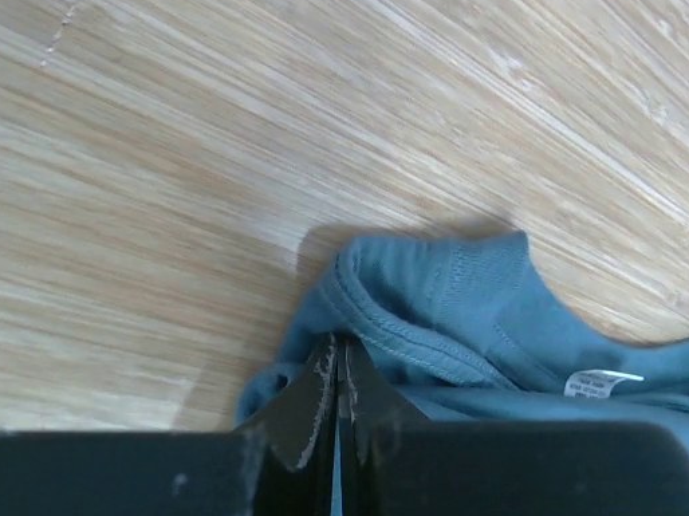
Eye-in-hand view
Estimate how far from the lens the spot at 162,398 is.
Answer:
14.0cm
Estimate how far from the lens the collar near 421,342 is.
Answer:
15.2cm
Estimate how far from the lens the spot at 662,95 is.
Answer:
17.5cm
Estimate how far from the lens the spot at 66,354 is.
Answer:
12.7cm
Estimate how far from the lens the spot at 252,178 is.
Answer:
13.2cm
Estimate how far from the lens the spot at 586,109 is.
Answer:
16.5cm
